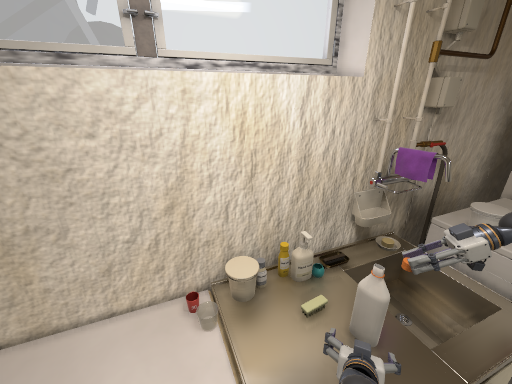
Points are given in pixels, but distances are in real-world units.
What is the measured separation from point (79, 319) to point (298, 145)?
957 mm

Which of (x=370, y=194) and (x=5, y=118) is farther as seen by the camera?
(x=370, y=194)

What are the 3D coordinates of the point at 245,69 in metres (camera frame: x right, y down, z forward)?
(-0.035, -0.413, 0.810)

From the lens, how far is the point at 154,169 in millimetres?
725

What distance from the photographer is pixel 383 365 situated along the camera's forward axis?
47.0 centimetres

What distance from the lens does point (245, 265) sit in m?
0.88

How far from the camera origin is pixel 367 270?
109.9 centimetres

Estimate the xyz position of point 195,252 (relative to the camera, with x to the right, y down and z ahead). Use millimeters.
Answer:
(-221, 221, 880)

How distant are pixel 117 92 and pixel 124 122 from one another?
75 mm

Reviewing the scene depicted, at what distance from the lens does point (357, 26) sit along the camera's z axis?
0.86m

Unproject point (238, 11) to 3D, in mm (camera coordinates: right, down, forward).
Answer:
(-203, -2098, 2794)

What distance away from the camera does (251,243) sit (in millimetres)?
965

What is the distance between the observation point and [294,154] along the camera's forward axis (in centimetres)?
89.6

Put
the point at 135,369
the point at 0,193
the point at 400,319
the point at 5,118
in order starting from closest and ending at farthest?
the point at 5,118
the point at 0,193
the point at 135,369
the point at 400,319

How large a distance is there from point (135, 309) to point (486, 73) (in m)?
1.85

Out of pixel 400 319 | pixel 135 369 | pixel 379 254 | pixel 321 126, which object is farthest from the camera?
pixel 379 254

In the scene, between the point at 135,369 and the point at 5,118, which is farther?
the point at 135,369

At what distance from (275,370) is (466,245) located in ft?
1.89

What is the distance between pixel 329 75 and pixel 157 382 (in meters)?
1.14

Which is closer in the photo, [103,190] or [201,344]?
[103,190]

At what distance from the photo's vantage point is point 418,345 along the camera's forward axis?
72.4cm

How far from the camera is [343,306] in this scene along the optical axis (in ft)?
2.81

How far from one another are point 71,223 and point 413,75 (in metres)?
1.33
